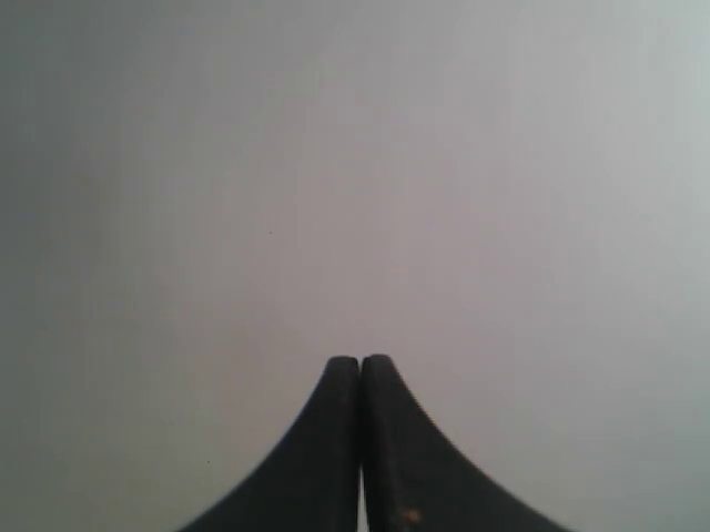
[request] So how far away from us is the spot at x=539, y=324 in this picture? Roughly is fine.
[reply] The depth of the spot at x=539, y=324 is 751 millimetres.
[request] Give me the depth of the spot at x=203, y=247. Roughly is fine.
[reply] From where the picture was taken, the spot at x=203, y=247 is about 765 millimetres away.
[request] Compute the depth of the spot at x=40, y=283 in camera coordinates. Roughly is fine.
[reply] The z-distance from the camera to the spot at x=40, y=283 is 783 millimetres.
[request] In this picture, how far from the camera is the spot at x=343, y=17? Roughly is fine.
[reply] The range from the camera to the spot at x=343, y=17 is 706 millimetres.
